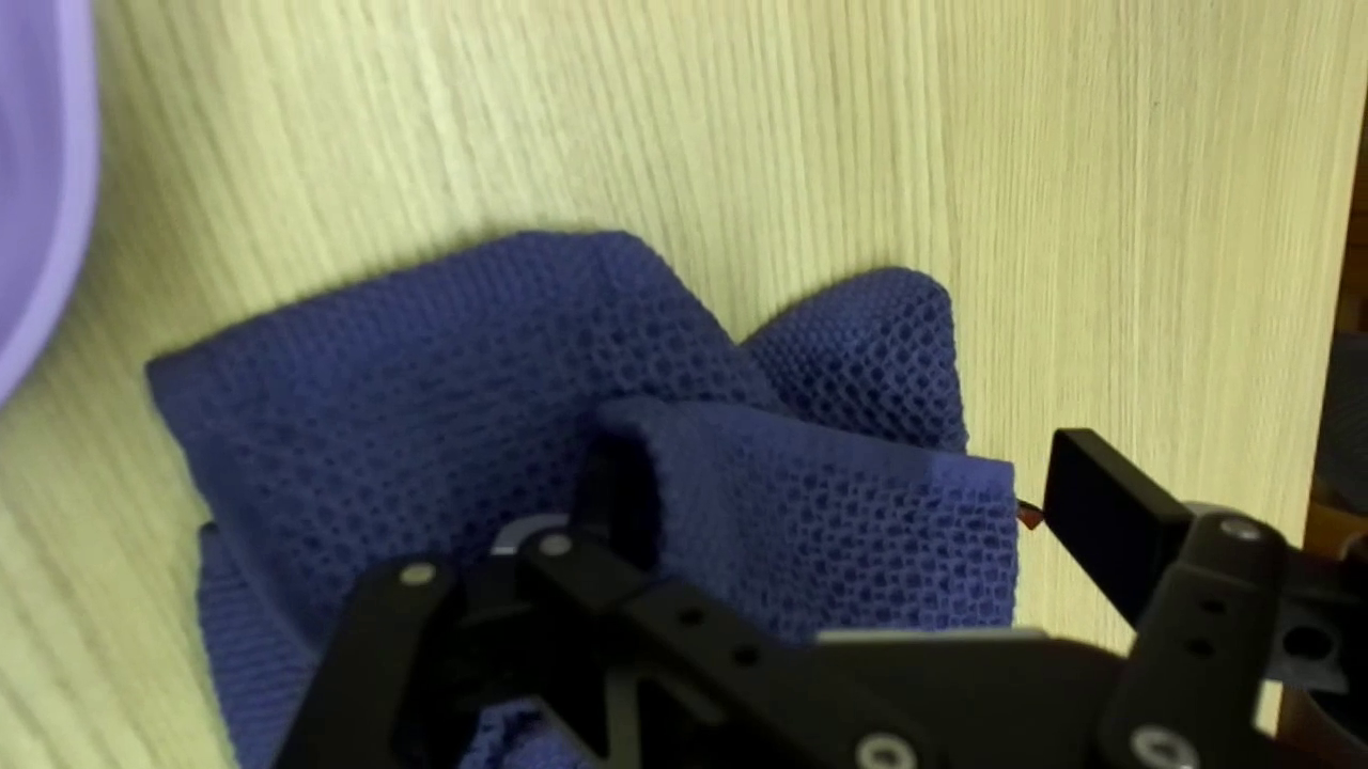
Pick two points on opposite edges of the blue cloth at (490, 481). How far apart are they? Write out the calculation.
True span: about 17.1 cm
Endpoints: (201, 537), (958, 391)
Span in the image = sqrt((958 - 201)^2 + (537 - 391)^2) = 771 px
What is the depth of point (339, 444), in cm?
14.4
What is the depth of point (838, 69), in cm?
19.2
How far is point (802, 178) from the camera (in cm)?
19.5
